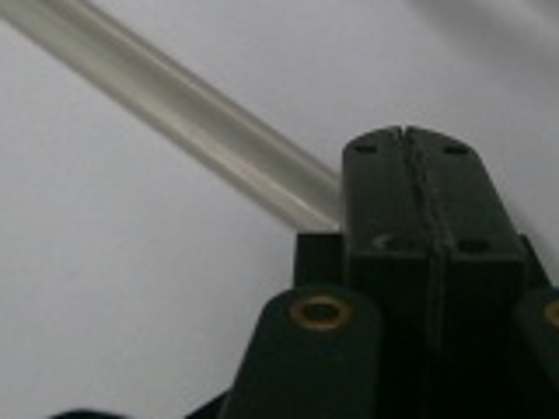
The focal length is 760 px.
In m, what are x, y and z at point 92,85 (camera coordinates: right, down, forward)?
(-0.032, -0.022, 0.132)

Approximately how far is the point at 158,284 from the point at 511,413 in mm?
64

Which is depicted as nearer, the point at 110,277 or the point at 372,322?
the point at 372,322

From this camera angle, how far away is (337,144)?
125 mm

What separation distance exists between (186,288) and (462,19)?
0.07m

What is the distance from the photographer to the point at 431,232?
76mm

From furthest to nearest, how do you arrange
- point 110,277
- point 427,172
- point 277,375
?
1. point 110,277
2. point 427,172
3. point 277,375

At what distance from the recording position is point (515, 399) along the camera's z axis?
70 mm

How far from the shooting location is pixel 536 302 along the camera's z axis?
0.229 feet

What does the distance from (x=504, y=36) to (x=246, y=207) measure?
0.05m

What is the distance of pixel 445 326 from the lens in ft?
0.24

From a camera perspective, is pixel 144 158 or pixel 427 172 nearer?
pixel 427 172

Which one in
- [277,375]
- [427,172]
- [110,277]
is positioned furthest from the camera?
[110,277]

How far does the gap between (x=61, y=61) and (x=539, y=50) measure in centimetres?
8.4

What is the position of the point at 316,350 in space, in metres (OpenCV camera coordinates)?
(0.003, 0.012, 0.065)

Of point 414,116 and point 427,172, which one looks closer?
point 427,172

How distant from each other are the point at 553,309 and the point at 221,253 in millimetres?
62

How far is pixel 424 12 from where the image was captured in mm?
131

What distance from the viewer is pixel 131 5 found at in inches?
5.38

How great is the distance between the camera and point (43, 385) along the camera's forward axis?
0.12 meters

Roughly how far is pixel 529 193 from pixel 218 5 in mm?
63

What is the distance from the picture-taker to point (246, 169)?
0.409ft

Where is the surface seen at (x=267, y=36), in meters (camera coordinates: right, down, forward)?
(-0.002, -0.031, 0.132)
